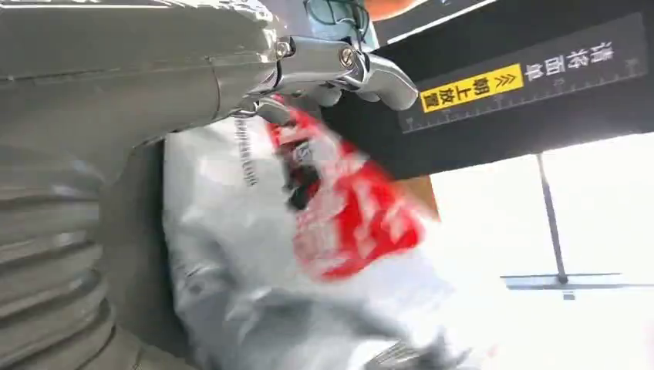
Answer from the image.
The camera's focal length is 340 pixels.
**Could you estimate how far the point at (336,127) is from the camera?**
About 42.0 centimetres.

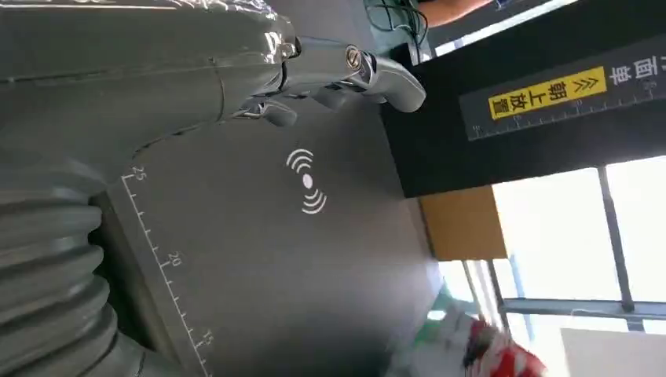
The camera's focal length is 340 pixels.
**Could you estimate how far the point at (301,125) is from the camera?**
About 31.9 centimetres.

